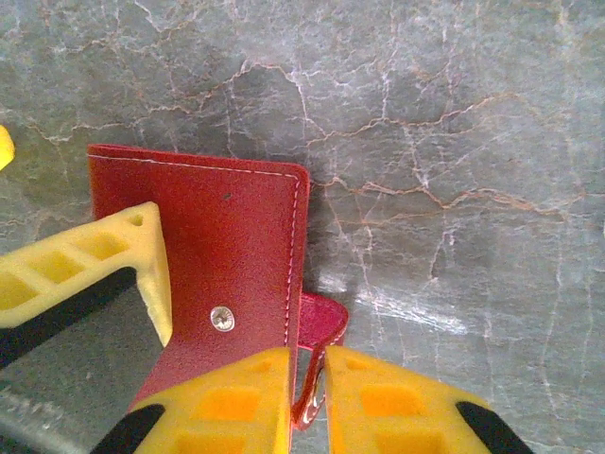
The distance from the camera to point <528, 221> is 10.3 cm.
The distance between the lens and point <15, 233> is 15.8 cm.
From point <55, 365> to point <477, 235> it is 10.7 cm.
